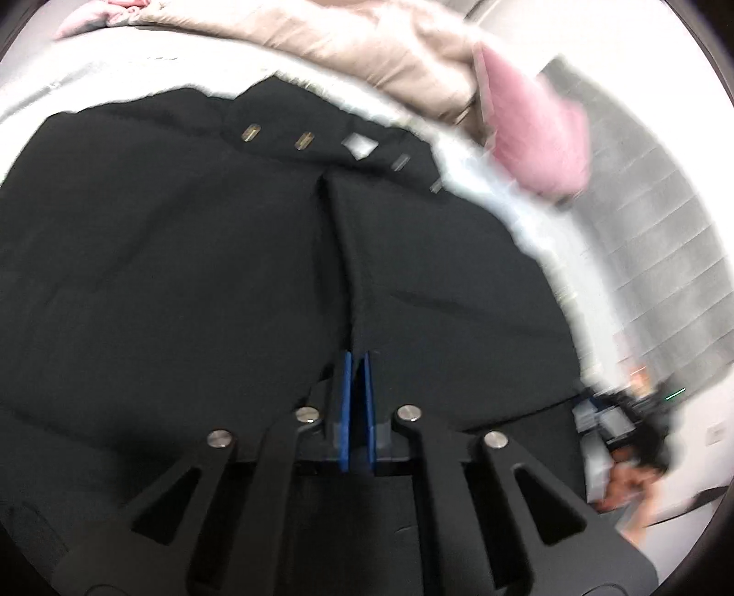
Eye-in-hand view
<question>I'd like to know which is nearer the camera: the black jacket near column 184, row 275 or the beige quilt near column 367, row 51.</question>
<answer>black jacket</answer>
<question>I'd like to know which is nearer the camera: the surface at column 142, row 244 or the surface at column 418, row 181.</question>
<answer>surface at column 142, row 244</answer>
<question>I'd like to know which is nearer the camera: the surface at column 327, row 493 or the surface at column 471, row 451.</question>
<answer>surface at column 471, row 451</answer>
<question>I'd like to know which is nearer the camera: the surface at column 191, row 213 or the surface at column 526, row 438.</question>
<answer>surface at column 191, row 213</answer>
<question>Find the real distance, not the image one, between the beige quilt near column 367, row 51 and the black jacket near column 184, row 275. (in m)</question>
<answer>0.516</answer>
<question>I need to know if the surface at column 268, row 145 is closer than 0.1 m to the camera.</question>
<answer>No.</answer>
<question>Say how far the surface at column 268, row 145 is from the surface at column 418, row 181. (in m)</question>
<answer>0.139</answer>
